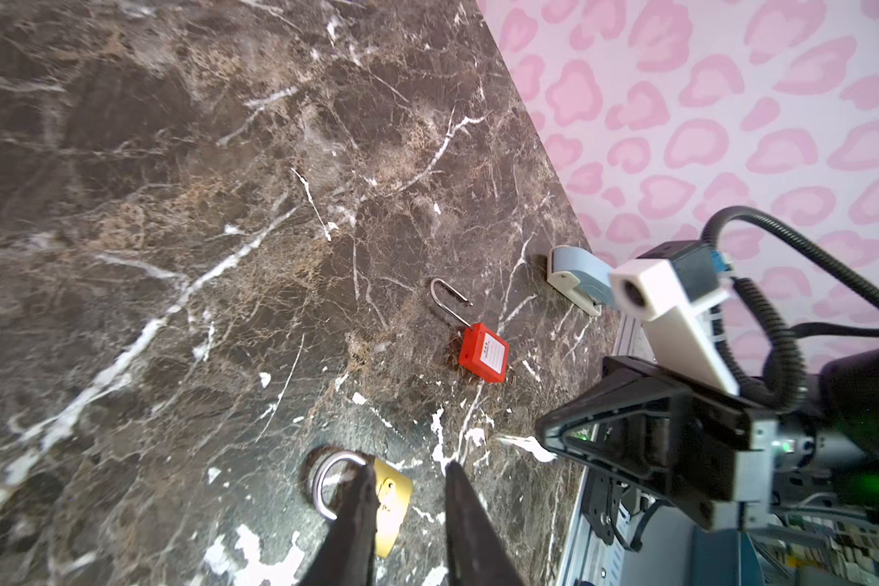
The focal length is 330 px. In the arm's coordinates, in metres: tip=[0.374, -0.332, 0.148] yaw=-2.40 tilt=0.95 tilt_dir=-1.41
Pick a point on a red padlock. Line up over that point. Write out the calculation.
Red padlock: at (485, 349)
Going straight down, the gripper lands at: (263, 438)
Gap right in the image ≈ 0.186 m
Gap up in the image ≈ 0.062 m
Image right, in the arm's axes = (cos(yaw), sin(yaw)) = (cos(-2.40), sin(-2.40)) = (-0.737, -0.675)
Image up, in the arm's axes = (-sin(yaw), cos(yaw)) = (0.675, -0.737)
Move = gap right * image right + gap up * image up = 0.186 * (-0.737, -0.675) + 0.062 * (0.675, -0.737) = (-0.095, -0.171) m
New position = tip + move = (0.374, -0.332) + (-0.095, -0.171) = (0.279, -0.503) m
Distance to move = sqrt((-0.095)^2 + (-0.171)^2) = 0.196 m
Already lined up (within 0.02 m)? 0.196 >= 0.02, so no
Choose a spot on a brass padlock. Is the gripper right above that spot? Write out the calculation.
Brass padlock: at (394, 486)
Going straight down, the gripper lands at: (263, 438)
Gap right in the image ≈ 0.086 m
Gap up in the image ≈ -0.034 m
Image right, in the arm's axes = (cos(yaw), sin(yaw)) = (cos(-2.40), sin(-2.40)) = (-0.737, -0.675)
Image up, in the arm's axes = (-sin(yaw), cos(yaw)) = (0.675, -0.737)
Move = gap right * image right + gap up * image up = 0.086 * (-0.737, -0.675) + (-0.034) * (0.675, -0.737) = (-0.086, -0.033) m
New position = tip + move = (0.374, -0.332) + (-0.086, -0.033) = (0.288, -0.365) m
Distance to move = sqrt((-0.086)^2 + (-0.033)^2) = 0.092 m
Lined up (within 0.02 m)? 0.092 >= 0.02, so no
